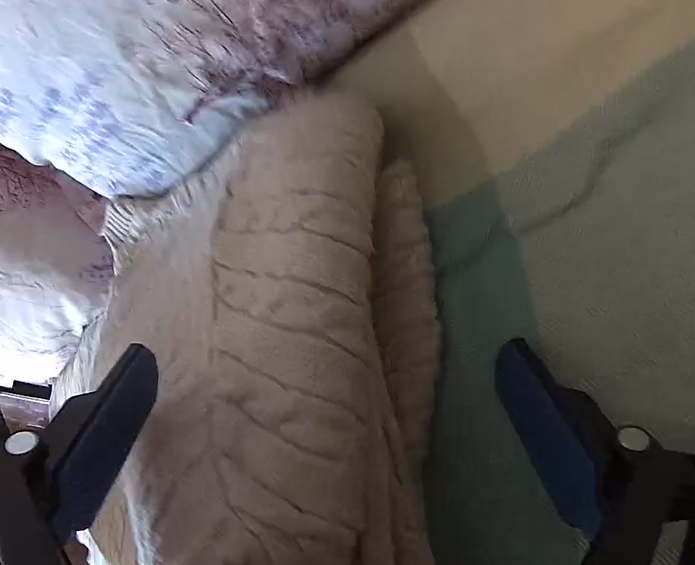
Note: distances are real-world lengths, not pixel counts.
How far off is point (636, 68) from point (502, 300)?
68 mm

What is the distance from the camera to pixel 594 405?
3.17 inches

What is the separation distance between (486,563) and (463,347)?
0.192 ft

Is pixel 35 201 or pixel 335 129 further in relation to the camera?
pixel 35 201

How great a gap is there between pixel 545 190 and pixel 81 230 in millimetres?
337

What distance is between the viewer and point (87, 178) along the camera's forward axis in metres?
0.255

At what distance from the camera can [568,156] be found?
100mm

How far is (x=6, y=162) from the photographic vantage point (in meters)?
0.274

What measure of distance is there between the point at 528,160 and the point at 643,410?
0.068 meters

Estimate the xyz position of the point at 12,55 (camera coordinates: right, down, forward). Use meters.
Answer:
(-0.147, -0.096, 0.143)

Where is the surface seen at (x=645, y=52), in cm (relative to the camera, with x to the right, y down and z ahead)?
(7.3, -5.3, 8.3)

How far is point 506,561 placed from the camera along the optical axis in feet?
0.305

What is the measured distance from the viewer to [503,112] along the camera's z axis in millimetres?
115

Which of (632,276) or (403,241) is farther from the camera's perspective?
(403,241)

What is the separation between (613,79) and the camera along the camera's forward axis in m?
0.090

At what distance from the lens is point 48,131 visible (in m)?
0.202

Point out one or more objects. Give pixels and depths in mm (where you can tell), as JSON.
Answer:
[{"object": "sweater", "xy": [291, 332]}, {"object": "pastel checked blanket", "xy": [694, 184], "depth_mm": 76}]

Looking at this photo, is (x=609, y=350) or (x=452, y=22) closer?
(x=609, y=350)
